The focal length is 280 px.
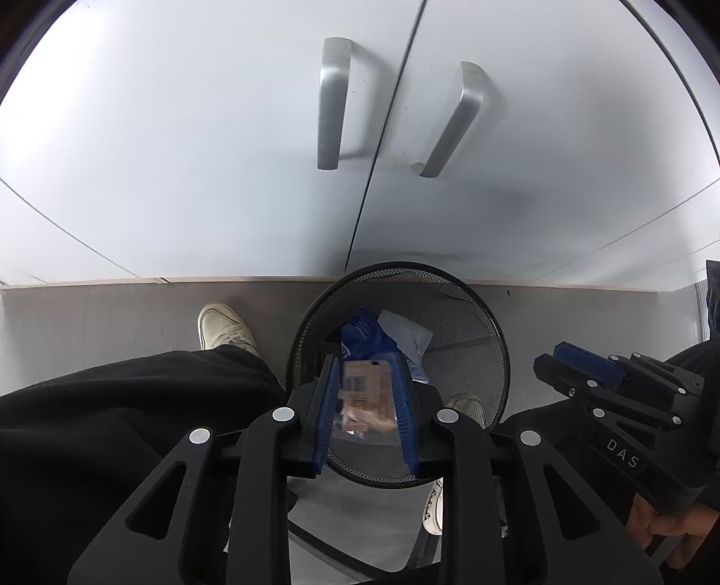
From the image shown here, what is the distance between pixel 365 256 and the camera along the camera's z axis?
13.43 inches

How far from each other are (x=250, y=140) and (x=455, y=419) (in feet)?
0.566

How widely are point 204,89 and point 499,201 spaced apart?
229 mm

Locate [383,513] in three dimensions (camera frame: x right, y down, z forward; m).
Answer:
(0.043, 0.422, 0.418)

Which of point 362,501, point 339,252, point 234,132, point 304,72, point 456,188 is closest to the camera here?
point 304,72

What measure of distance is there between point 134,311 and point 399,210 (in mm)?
534

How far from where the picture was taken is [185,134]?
11.9 cm

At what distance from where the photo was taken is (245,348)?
39.3 cm

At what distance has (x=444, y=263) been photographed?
1.210 ft

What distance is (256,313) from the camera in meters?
0.455

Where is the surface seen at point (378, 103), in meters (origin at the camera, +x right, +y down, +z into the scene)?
(0.009, -0.100, 0.117)

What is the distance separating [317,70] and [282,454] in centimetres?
14.9

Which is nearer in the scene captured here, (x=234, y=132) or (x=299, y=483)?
(x=234, y=132)

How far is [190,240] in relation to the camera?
0.261 meters

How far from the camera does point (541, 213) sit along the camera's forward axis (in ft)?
0.705

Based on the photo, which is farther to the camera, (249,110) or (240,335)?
(240,335)

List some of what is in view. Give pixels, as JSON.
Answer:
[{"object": "tan packet", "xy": [367, 396]}, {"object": "wire bin", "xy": [488, 324]}]

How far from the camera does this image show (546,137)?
12.4 cm
